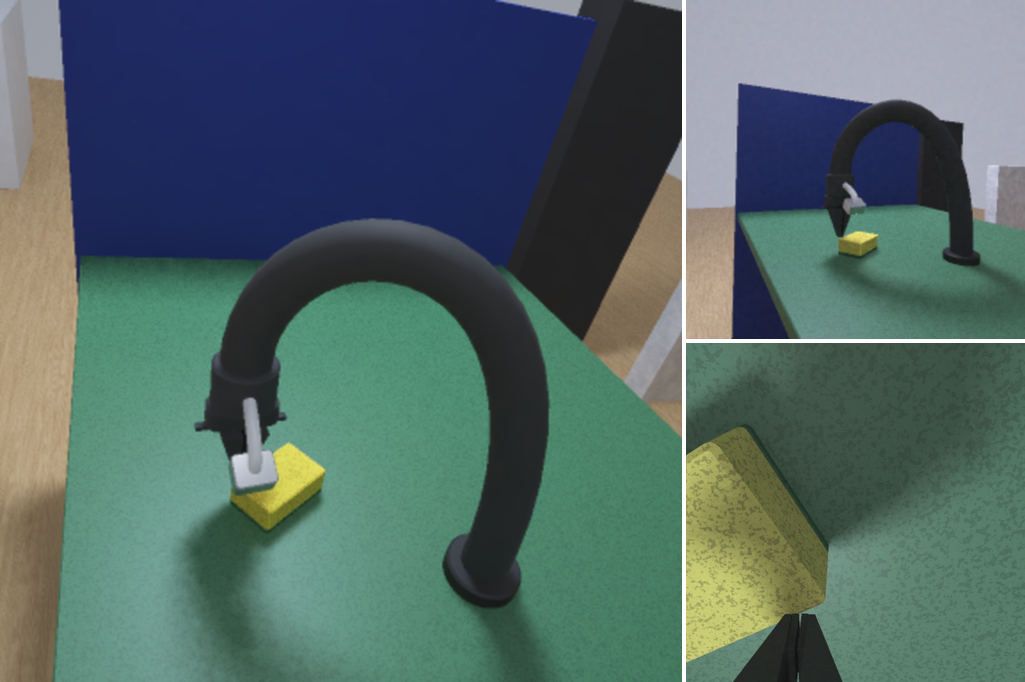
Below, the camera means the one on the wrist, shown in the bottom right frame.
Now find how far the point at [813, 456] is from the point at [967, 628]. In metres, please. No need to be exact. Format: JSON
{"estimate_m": 0.12}

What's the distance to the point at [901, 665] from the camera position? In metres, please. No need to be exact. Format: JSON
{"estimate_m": 0.17}

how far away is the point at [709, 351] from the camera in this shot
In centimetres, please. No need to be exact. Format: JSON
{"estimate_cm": 10}

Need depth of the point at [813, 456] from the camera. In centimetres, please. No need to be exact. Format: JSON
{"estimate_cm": 12}

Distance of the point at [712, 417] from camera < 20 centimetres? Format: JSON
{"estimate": true}

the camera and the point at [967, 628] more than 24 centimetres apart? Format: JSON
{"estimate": false}

